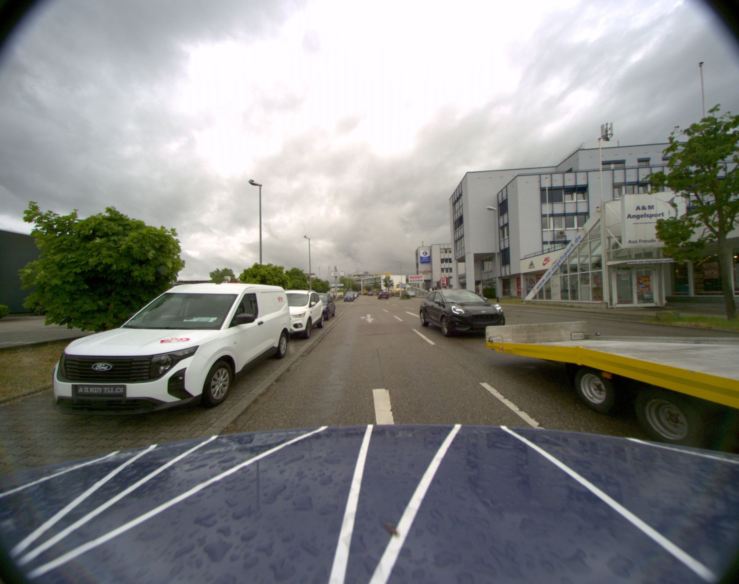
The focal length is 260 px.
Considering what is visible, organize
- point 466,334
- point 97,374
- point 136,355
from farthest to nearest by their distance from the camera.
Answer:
1. point 466,334
2. point 136,355
3. point 97,374

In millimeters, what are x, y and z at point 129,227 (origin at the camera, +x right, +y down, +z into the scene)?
(-5426, -1500, 5830)

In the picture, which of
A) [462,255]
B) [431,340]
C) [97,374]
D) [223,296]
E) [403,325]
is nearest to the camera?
[97,374]

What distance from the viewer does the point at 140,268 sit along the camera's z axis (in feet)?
18.5

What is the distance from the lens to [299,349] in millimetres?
7863

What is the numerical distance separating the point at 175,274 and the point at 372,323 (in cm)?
894

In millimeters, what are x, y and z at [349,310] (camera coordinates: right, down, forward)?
(-1945, 1409, 24052)

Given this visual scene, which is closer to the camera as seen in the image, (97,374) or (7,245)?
(97,374)

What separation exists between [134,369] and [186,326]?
2.43m

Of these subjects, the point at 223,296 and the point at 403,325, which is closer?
the point at 223,296

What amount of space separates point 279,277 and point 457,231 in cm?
3384

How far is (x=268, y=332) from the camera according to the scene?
541cm

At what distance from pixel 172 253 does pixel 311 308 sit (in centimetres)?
448

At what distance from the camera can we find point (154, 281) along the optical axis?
19.8 feet

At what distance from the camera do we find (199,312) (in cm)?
505

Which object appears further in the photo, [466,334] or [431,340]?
[431,340]

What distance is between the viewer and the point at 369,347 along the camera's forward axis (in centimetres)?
783

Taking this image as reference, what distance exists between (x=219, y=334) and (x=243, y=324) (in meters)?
0.61

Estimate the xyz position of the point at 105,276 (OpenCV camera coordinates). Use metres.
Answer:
(-5.16, -0.36, 5.05)

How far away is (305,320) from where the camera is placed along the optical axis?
858cm

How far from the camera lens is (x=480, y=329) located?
7.41 meters

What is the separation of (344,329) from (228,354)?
797 cm

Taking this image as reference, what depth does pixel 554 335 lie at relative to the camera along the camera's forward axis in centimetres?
538
